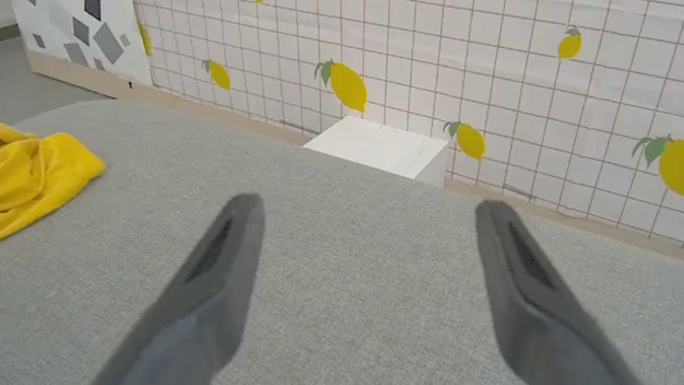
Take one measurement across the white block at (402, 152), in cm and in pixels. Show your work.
Actual size: about 23.6 cm
Endpoints: (323, 132), (446, 164)
Size in the image = sqrt((446 - 323)^2 + (164 - 132)^2) = 127 px
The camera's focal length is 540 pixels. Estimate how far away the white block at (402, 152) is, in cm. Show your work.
Distance from the camera = focal length * actual size / size in the image = 540 * 23.6 / 127 = 100.3 cm
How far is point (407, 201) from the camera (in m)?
0.437
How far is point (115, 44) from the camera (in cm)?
134.6
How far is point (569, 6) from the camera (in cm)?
78.9
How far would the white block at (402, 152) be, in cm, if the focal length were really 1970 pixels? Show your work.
Distance from the camera = focal length * actual size / size in the image = 1970 * 23.6 / 127 = 366.1 cm
